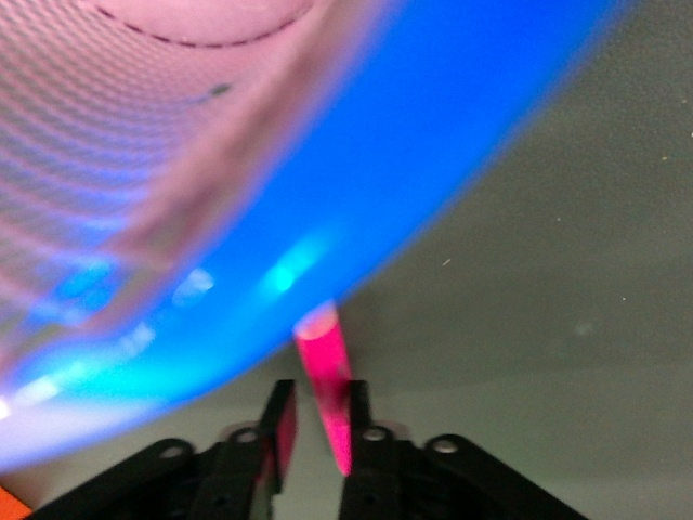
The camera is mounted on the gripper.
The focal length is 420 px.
Which of these two is further from the camera: the surface at (x=431, y=178), the surface at (x=470, y=337)?
(1) the surface at (x=470, y=337)
(2) the surface at (x=431, y=178)
(1)
Which is nearer to us in this shot, the surface at (x=282, y=485) or the surface at (x=27, y=118)?
(1) the surface at (x=282, y=485)
(2) the surface at (x=27, y=118)
(2)
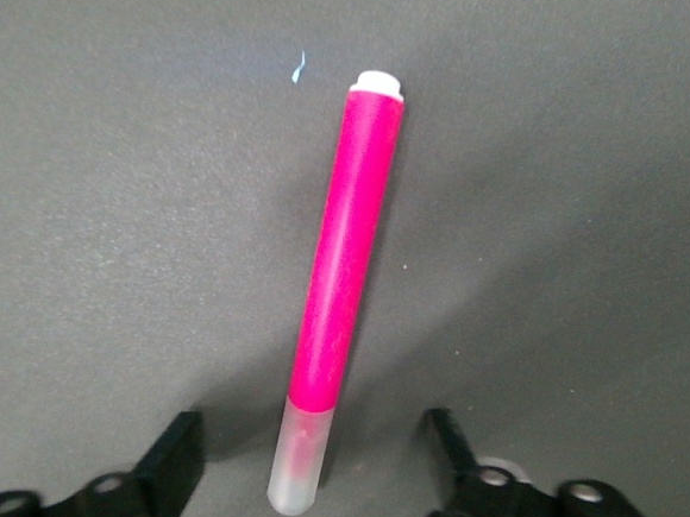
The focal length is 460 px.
Which of these two is further from the camera: the surface at (x=167, y=473), the surface at (x=405, y=449)?
(1) the surface at (x=167, y=473)
(2) the surface at (x=405, y=449)
(2)
Which is nearer to us in this shot, the surface at (x=593, y=497) or the surface at (x=119, y=314)?
(1) the surface at (x=593, y=497)
(2) the surface at (x=119, y=314)
(1)
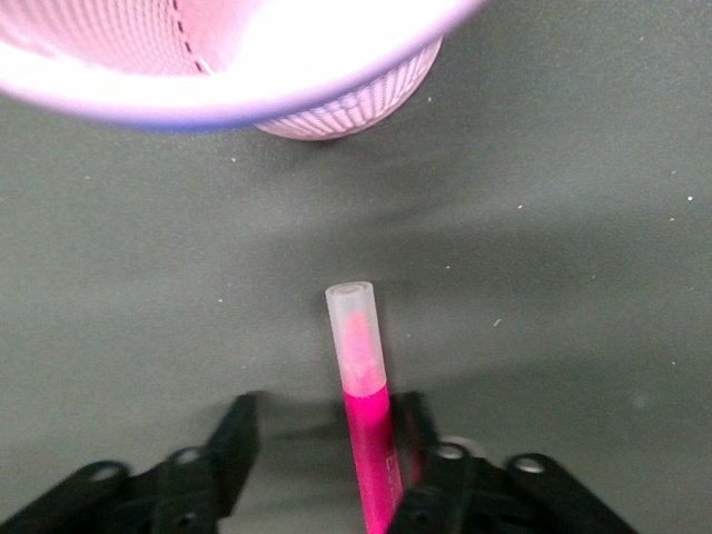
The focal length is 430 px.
Which of these two is further from the camera: the surface at (x=253, y=160), the surface at (x=92, y=501)?
(1) the surface at (x=92, y=501)
(2) the surface at (x=253, y=160)
(2)
Which is nearer to us in this shot, the surface at (x=415, y=292) or the surface at (x=174, y=462)?
(1) the surface at (x=174, y=462)
(2) the surface at (x=415, y=292)
(1)
